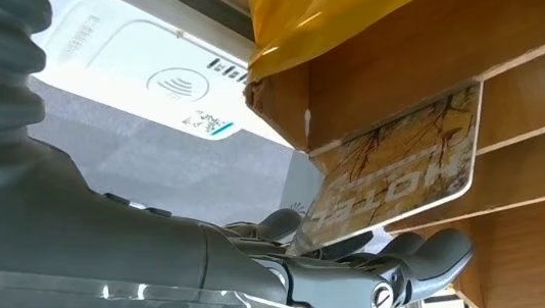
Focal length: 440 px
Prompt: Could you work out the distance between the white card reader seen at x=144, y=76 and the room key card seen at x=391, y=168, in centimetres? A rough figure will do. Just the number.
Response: 14

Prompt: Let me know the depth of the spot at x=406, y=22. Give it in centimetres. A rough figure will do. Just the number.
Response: 14

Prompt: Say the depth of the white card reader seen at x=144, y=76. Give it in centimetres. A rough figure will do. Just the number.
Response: 21

